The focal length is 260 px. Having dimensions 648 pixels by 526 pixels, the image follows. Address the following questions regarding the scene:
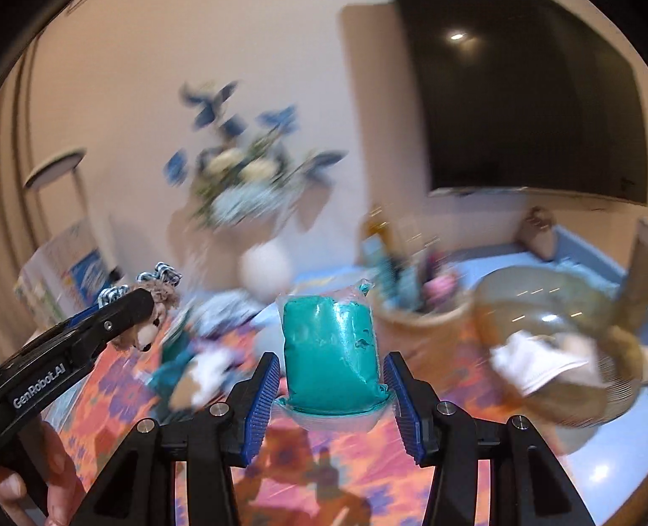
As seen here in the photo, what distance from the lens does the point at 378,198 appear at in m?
0.487

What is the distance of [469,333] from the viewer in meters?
0.297

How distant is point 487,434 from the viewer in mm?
55

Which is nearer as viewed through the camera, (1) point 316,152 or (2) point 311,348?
(2) point 311,348

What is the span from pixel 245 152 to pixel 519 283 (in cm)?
47.3

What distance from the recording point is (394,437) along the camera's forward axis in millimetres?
203

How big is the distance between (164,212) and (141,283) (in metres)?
0.441

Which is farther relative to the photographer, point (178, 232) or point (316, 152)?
point (178, 232)

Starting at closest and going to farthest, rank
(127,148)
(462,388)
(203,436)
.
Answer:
(203,436), (462,388), (127,148)

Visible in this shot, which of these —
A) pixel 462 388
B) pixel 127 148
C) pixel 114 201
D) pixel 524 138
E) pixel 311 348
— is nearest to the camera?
pixel 311 348

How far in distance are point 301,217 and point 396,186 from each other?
0.643ft

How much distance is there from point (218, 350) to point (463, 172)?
0.455m

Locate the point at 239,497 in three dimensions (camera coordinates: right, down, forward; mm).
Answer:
(-84, 221, 163)

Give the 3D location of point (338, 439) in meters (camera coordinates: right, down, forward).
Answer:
(0.014, 0.174, 0.214)

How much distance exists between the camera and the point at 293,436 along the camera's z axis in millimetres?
225

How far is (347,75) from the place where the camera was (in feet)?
1.240

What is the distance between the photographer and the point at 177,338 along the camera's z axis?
299 millimetres

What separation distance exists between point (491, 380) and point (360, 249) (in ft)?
1.196

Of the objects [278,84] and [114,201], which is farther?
[114,201]

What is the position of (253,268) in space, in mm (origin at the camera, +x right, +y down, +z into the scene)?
(-115, 8, 413)

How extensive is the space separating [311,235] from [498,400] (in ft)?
1.418

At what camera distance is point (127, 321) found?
0.352 feet

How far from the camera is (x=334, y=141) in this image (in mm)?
437
